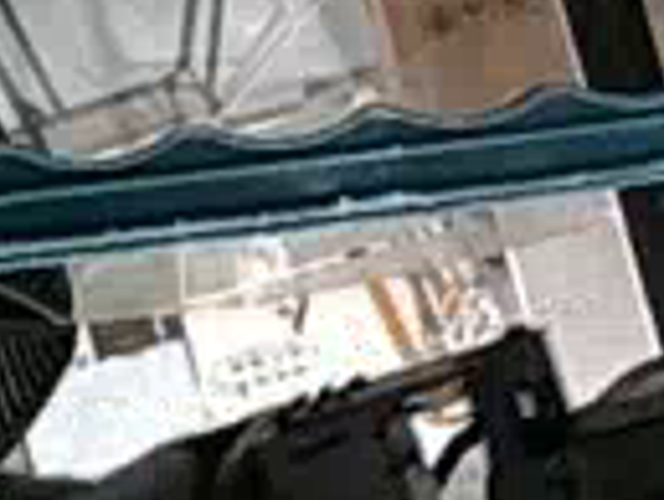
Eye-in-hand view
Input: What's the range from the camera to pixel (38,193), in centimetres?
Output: 13.8
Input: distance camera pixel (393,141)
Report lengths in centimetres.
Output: 15.0
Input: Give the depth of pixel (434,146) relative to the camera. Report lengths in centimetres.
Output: 15.0
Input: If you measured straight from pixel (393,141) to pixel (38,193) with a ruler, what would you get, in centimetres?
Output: 4.6
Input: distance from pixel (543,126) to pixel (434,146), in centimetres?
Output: 1.5
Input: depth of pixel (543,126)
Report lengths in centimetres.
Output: 15.0
